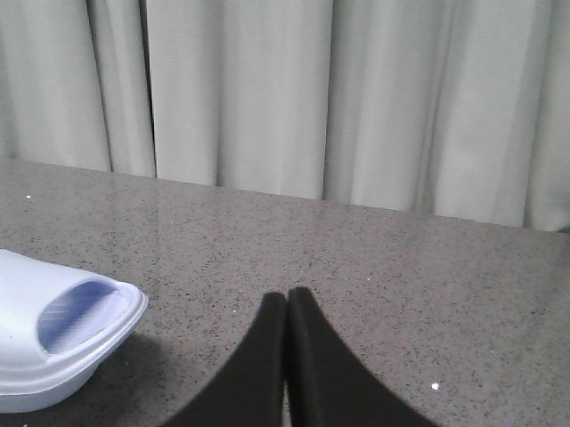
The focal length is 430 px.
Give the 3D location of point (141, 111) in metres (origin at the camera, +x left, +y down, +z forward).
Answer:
(0.220, -0.139, 0.655)

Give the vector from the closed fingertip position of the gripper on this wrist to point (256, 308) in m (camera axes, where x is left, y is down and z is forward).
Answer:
(0.032, 0.068, 0.302)

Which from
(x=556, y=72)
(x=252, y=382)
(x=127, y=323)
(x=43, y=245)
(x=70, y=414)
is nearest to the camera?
(x=252, y=382)

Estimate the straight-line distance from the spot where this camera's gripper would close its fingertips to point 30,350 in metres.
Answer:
0.192

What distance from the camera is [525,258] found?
1.814ft

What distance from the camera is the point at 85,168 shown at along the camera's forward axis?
27.72 inches

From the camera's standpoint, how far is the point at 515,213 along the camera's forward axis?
2.097 feet

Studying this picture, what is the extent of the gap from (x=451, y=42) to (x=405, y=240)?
273mm

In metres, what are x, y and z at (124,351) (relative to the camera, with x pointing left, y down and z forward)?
(0.132, 0.119, 0.354)

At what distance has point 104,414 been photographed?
0.985ft

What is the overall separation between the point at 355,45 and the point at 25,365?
527mm

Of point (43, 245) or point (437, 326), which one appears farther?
point (43, 245)

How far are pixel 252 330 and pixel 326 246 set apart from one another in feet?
1.483

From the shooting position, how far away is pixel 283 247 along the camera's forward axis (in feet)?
1.733

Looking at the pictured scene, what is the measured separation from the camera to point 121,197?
0.621 meters

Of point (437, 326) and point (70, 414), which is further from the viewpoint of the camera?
point (437, 326)

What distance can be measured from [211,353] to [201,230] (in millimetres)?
213

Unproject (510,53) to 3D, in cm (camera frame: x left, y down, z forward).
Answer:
(-28.4, -19.2, 56.2)

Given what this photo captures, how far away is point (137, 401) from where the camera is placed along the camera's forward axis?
0.312m

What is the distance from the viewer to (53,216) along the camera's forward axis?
55.3 cm

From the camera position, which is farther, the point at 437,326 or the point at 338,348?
the point at 437,326

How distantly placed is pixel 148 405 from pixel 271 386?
280 millimetres

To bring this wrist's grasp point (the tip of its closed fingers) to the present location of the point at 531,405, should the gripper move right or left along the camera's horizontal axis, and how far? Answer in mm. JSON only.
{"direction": "right", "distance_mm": 187}

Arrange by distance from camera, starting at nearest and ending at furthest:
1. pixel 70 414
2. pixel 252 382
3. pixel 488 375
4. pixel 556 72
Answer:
pixel 252 382
pixel 70 414
pixel 488 375
pixel 556 72

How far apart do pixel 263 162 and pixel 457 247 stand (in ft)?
1.004

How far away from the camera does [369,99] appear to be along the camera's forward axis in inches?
23.95

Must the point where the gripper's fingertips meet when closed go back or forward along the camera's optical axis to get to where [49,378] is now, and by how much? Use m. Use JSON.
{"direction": "forward", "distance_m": 0.123}
